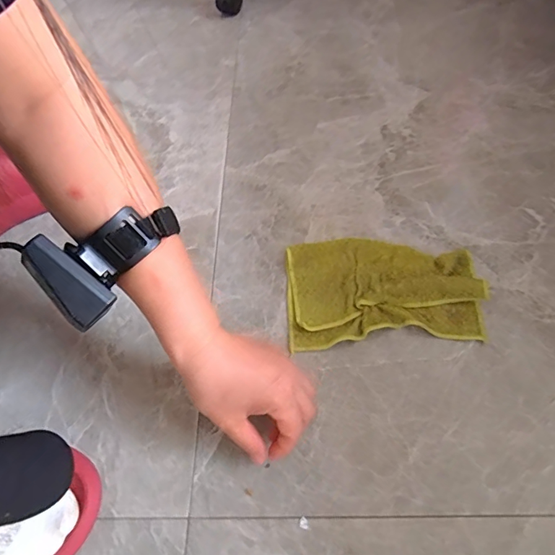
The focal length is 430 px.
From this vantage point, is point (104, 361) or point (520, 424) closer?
point (520, 424)

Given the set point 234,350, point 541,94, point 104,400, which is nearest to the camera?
point 234,350

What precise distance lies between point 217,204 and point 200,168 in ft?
0.225

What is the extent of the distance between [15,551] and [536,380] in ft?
1.552

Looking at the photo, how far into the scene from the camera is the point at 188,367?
33.9cm

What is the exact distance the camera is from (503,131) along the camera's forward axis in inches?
23.22

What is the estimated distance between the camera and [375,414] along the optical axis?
413 mm

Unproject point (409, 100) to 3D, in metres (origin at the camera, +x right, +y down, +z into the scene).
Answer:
(0.200, -0.269, 0.634)

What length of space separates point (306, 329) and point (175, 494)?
0.194 m

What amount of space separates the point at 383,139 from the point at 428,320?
0.282 meters

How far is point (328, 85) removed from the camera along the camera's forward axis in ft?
2.228

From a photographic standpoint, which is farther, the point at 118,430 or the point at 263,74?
the point at 263,74

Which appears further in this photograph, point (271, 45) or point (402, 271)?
point (271, 45)

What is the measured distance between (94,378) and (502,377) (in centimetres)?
41.2

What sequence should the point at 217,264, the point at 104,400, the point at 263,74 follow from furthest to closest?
the point at 263,74 → the point at 217,264 → the point at 104,400

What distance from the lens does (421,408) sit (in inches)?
16.17

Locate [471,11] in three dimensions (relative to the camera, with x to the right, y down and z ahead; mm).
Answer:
(382, -523, 806)

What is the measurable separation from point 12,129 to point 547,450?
1.612ft

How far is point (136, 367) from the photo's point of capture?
0.463 metres

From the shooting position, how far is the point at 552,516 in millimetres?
357

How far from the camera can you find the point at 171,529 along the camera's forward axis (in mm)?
386

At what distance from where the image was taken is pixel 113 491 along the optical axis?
1.327 feet

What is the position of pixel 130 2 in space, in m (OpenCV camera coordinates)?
(-0.292, -0.547, 0.840)
